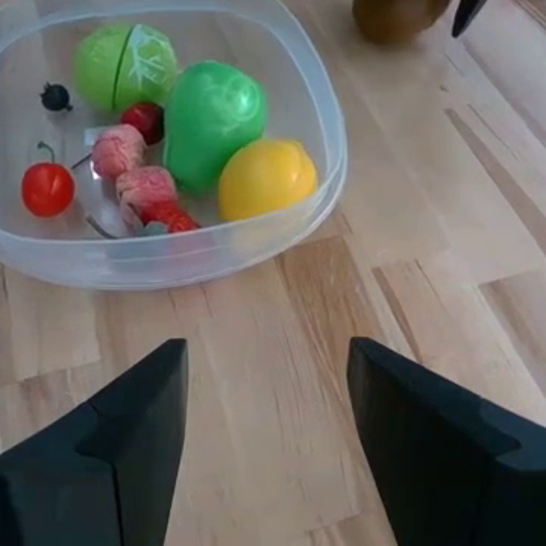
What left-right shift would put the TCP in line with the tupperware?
left: 5.0 inches
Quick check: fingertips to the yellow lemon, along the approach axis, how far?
4.6 inches
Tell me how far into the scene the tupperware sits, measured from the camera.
9.7 inches
